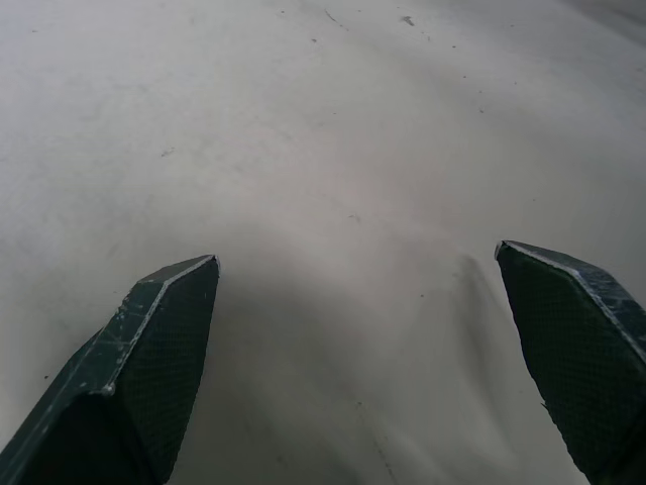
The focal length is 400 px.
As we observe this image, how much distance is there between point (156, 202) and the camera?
11.6cm

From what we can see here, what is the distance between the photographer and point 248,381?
3.68 inches

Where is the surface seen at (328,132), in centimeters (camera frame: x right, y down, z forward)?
(0.2, -3.9, 13.9)

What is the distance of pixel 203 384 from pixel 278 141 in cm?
8.0

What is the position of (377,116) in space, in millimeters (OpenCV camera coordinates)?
(20, -47, 146)

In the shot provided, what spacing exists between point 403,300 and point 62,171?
0.106m

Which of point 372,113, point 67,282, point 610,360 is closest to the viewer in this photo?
point 610,360

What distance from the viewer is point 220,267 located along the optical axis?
0.355 ft

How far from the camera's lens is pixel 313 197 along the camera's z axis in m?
0.124

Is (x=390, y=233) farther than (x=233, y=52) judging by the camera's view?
No

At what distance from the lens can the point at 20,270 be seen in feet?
0.325

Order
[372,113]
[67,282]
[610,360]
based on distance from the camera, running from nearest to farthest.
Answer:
[610,360], [67,282], [372,113]

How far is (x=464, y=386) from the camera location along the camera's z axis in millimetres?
98

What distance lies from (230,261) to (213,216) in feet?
0.051

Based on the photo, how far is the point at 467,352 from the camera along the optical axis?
0.335 ft

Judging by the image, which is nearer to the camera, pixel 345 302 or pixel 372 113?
pixel 345 302

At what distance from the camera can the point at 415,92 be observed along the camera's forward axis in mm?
156

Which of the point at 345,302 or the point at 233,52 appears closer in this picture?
the point at 345,302

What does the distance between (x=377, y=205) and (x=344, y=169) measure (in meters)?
0.017

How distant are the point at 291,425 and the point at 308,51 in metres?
0.141

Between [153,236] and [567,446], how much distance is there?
10.7cm

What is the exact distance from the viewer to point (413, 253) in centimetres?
11.7

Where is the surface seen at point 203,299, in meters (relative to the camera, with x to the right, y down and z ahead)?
(-0.026, 0.012, 0.086)
